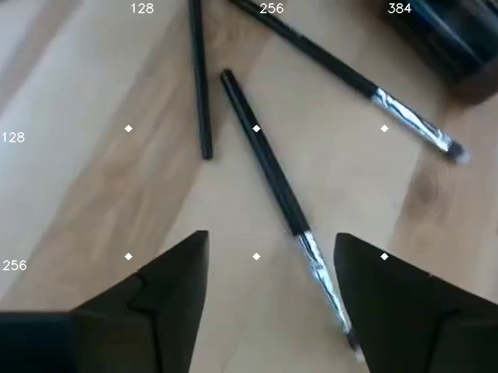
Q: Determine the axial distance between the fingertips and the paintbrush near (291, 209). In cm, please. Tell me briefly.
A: The paintbrush near (291, 209): 3.5 centimeters.
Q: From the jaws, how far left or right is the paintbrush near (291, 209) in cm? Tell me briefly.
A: About 1.1 centimeters to the right.
